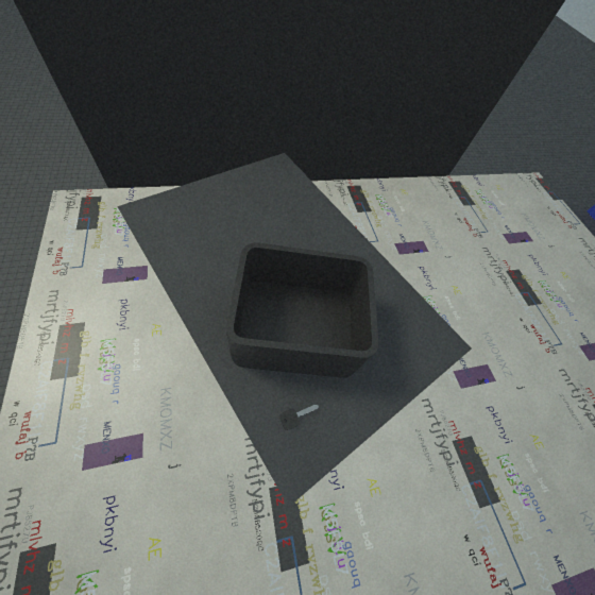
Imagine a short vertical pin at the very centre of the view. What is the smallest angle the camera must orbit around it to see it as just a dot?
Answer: 31 deg.
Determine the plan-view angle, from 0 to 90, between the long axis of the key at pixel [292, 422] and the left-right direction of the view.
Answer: 24 deg.
